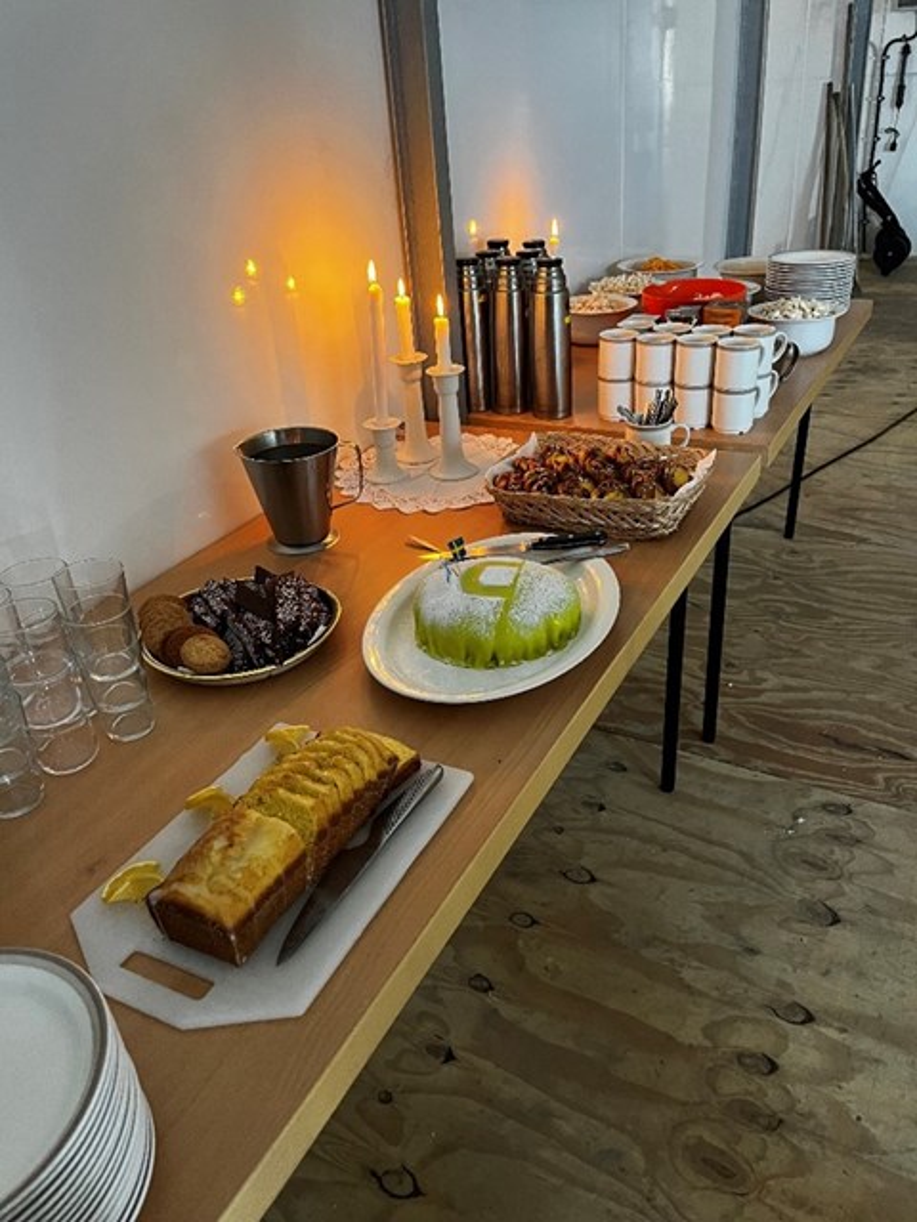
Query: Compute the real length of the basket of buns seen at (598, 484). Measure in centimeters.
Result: 32.1
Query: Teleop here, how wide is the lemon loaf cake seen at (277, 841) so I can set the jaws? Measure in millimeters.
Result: 109
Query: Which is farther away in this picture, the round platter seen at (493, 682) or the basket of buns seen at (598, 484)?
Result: basket of buns
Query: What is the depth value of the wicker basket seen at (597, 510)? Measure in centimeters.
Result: 188.2
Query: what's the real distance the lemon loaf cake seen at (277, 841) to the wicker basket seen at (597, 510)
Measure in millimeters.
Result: 819
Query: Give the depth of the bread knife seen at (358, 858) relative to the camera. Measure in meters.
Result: 1.306
